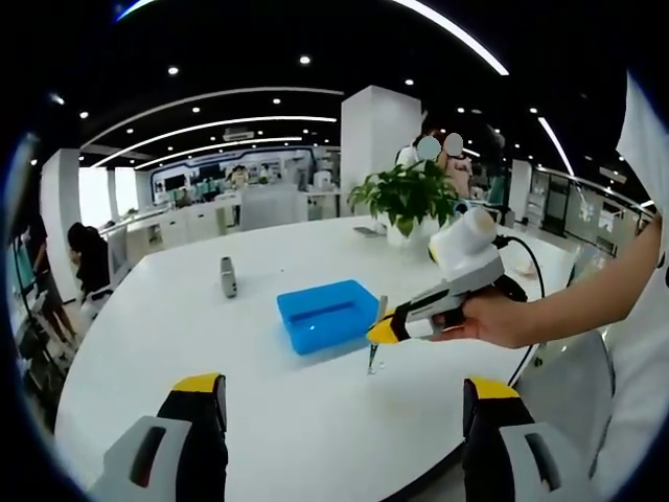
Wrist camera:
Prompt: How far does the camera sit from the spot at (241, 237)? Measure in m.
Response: Around 0.949 m.

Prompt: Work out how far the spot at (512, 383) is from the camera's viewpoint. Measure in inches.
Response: The depth is 9.9 in.

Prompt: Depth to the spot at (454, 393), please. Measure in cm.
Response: Close to 25.9 cm.

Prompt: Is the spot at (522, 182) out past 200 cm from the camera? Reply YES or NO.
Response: YES

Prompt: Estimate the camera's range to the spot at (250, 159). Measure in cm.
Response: It's about 471.0 cm away.

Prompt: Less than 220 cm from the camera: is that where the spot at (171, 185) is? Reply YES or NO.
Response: NO

